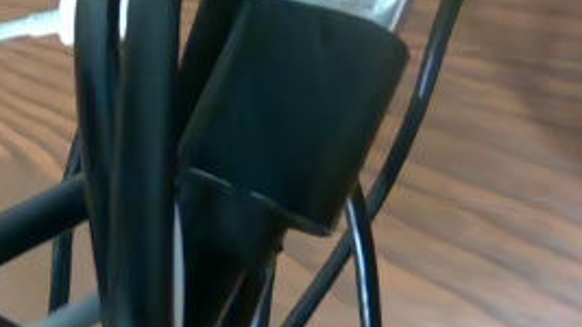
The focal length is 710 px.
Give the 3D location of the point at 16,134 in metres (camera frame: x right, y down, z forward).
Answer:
(-0.161, -0.018, 0.396)

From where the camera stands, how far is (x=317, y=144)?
0.261 ft

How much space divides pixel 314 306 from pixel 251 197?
201 millimetres

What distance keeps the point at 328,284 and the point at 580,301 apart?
81mm

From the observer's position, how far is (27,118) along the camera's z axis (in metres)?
0.391

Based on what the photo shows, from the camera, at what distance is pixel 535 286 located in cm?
23.4

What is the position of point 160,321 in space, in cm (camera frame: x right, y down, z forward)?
(-1.2, 1.4, 6.4)

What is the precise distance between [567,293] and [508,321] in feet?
0.063

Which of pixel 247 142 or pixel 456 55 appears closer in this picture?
pixel 247 142

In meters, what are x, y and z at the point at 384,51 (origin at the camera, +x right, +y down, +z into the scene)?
(0.010, -0.013, 0.084)

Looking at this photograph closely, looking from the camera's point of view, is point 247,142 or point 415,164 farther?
point 415,164

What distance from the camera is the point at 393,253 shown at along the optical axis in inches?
10.25

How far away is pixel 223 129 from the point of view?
7.9cm

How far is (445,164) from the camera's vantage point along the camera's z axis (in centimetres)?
25.2

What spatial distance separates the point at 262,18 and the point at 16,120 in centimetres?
35.2

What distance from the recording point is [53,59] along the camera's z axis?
14.89 inches

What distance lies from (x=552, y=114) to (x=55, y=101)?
25.0 centimetres

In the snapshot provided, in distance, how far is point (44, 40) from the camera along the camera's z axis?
0.385 metres

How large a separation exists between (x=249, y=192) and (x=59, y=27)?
1.083ft

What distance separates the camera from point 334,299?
27.2 centimetres
